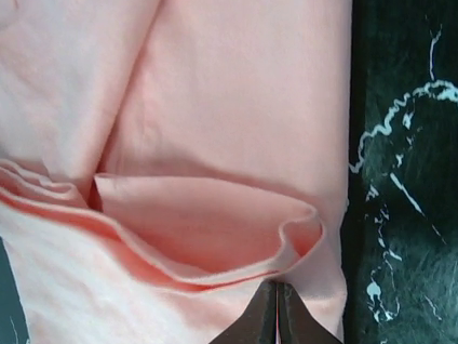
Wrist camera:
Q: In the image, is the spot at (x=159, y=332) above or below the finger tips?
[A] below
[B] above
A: A
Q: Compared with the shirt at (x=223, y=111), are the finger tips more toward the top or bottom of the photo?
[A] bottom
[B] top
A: A
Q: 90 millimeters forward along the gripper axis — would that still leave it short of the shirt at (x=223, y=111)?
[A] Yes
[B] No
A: B
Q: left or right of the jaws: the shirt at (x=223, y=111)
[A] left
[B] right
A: A
